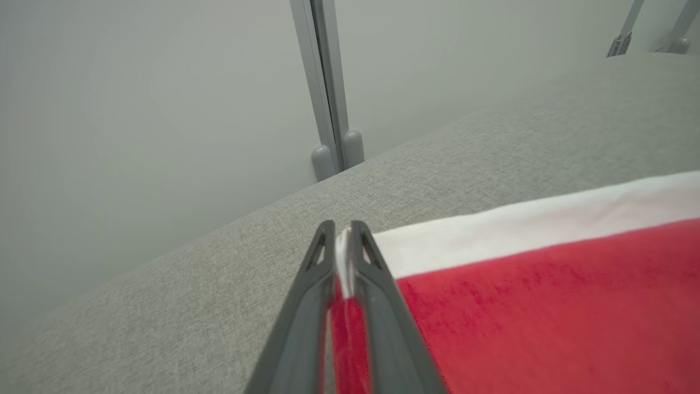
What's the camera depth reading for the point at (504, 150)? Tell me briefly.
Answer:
22.9 cm, roughly.
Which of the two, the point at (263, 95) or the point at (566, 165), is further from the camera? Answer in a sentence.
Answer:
That would be the point at (263, 95).
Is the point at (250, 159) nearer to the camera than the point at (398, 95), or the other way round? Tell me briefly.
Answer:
Closer: the point at (250, 159)
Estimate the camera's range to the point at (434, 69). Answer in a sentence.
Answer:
The camera is 55.6 cm from the point at (434, 69).
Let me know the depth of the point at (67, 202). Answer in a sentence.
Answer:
Its depth is about 32.6 cm.
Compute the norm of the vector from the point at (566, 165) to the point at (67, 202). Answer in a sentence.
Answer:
That's roughly 54.1 cm.
